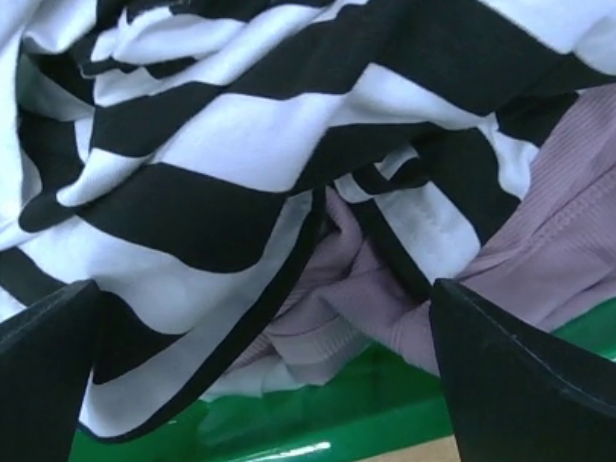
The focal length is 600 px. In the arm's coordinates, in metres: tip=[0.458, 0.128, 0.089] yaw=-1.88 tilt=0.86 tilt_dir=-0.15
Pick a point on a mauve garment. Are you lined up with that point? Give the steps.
Mauve garment: pixel (603, 205)
Spot straight below the gripper: (269, 289)
Offset right in the picture ≈ 0.092 m
Offset up in the picture ≈ 0.020 m
Picture right, in the arm's axes = (cos(yaw), sin(yaw)) = (cos(-1.88), sin(-1.88)) = (-0.304, -0.953)
Picture up, in the arm's axes = (-sin(yaw), cos(yaw)) = (0.953, -0.304)
Move = offset right × picture right + offset up × picture up = 0.092 × (-0.304, -0.953) + 0.020 × (0.953, -0.304) = (-0.009, -0.094) m
Target = tip + move = (0.458, 0.128) + (-0.009, -0.094) = (0.449, 0.034) m
Length of the move = √((-0.009)² + (-0.094)²) = 0.094 m
Lined up (within 0.02 m)? 0.094 ≥ 0.02, so no
